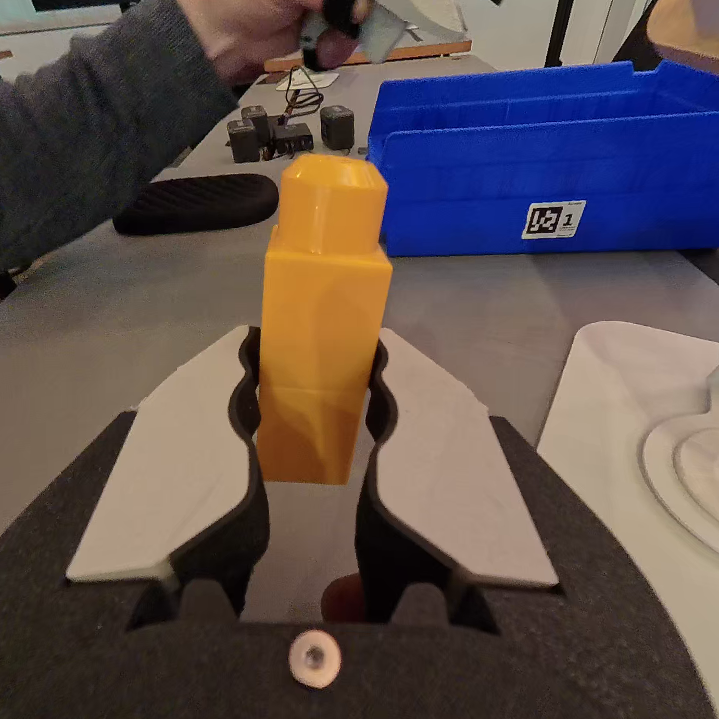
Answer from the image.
closer: the spot at (517,243) or the spot at (559,103) ... the spot at (517,243)
camera range to the spot at (715,480) ... 20.1 centimetres
the spot at (201,603) compared to the spot at (478,330), nearer ... the spot at (201,603)
